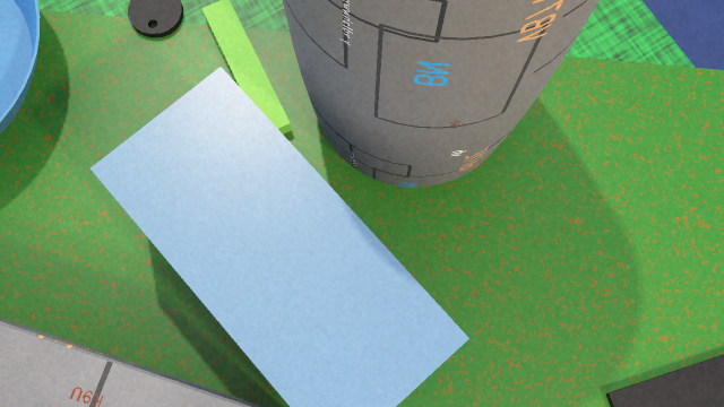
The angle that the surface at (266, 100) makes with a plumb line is 90 deg.
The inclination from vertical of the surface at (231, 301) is 90 deg.
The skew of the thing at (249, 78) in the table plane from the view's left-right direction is 64 deg.
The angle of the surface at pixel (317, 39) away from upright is 1 deg.
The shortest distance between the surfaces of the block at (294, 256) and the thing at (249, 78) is 0.4 centimeters.
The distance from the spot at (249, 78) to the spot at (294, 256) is 10.9 centimeters.
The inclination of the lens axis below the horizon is 75 deg.
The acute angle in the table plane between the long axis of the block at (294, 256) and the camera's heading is 43 deg.
